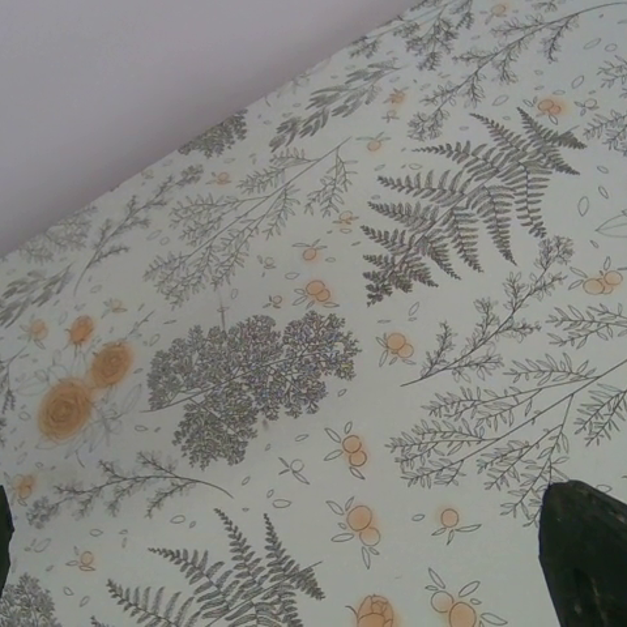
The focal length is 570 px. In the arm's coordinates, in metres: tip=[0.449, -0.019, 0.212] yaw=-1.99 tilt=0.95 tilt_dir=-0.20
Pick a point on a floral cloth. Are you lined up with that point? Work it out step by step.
Floral cloth: pixel (433, 299)
Spot straight below the gripper: (400, 573)
Offset right in the image ≈ 0.033 m
Offset up in the image ≈ 0.139 m
Image right, in the arm's axes = (cos(yaw), sin(yaw)) = (cos(-1.99), sin(-1.99)) = (-0.407, -0.913)
Image up, in the arm's axes = (-sin(yaw), cos(yaw)) = (0.913, -0.407)
Move = offset right * image right + offset up * image up = 0.033 * (-0.407, -0.913) + 0.139 * (0.913, -0.407) = (0.113, -0.087) m
New position = tip + move = (0.449, -0.019) + (0.113, -0.087) = (0.562, -0.106) m
Distance to move = sqrt(0.113^2 + (-0.087)^2) = 0.143 m
Lined up (within 0.02 m)? 0.143 >= 0.02, so no
